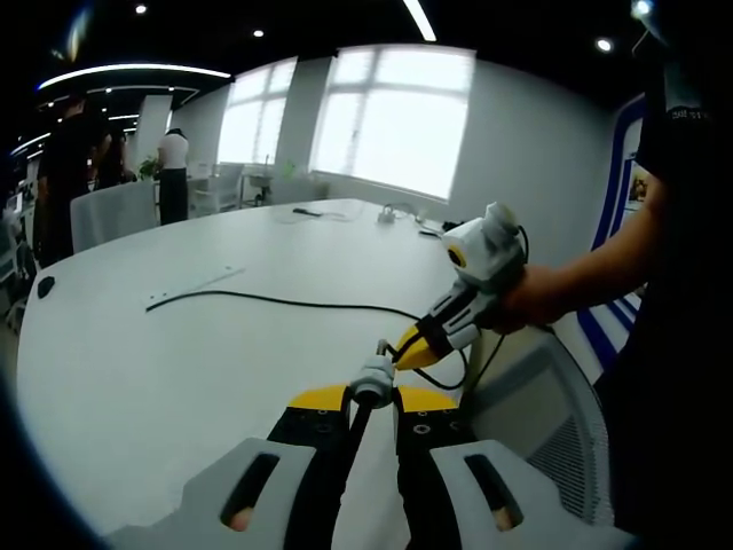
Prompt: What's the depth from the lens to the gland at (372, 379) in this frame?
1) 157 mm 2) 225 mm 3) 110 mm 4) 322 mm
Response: 3) 110 mm

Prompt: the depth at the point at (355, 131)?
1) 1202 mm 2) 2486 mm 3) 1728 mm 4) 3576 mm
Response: 2) 2486 mm

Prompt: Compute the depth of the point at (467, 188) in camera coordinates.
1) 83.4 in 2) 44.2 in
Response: 1) 83.4 in

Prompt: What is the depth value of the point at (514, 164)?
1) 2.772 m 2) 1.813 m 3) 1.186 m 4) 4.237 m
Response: 2) 1.813 m

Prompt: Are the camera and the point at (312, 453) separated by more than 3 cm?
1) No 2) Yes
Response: 2) Yes

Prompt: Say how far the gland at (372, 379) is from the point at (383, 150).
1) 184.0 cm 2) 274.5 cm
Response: 2) 274.5 cm

